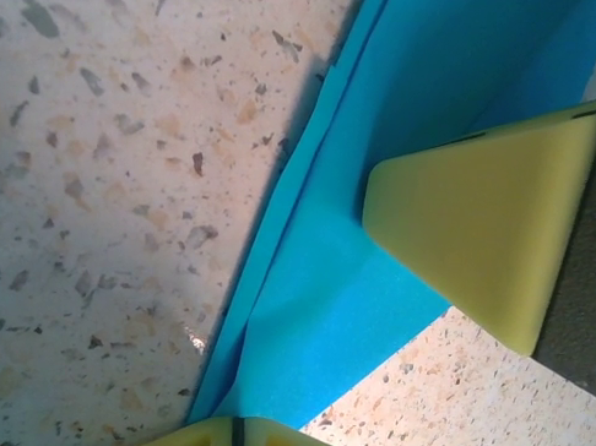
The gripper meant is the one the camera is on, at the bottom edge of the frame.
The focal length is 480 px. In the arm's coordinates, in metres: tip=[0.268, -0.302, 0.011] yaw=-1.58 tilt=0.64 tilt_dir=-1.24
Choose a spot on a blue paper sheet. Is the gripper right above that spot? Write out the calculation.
Blue paper sheet: pixel (448, 53)
Where the gripper would land: (230, 434)
Gap right in the image ~ 0.056 m
Gap up in the image ~ 0.075 m
Image right, in the arm's axes = (cos(yaw), sin(yaw)) = (cos(-1.58), sin(-1.58)) = (-0.009, -1.000)
Image up, in the arm's axes = (-sin(yaw), cos(yaw)) = (1.000, -0.009)
Move = gap right * image right + gap up * image up = 0.056 * (-0.009, -1.000) + 0.075 * (1.000, -0.009) = (0.074, -0.057) m
Target = tip + move = (0.268, -0.302) + (0.074, -0.057) = (0.342, -0.359) m
Distance to move = sqrt(0.074**2 + (-0.057)**2) = 0.093 m
Lined up (within 0.02 m)? 0.093 >= 0.02, so no
